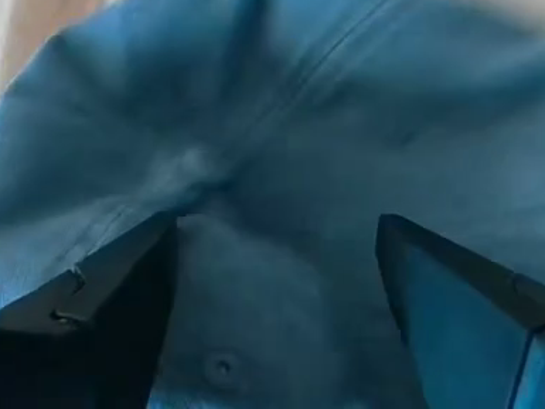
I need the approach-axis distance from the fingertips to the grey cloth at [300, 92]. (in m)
~0.047 m
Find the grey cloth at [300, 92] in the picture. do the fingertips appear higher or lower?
lower
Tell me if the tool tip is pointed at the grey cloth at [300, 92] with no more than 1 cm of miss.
no
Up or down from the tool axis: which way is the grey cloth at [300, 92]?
up
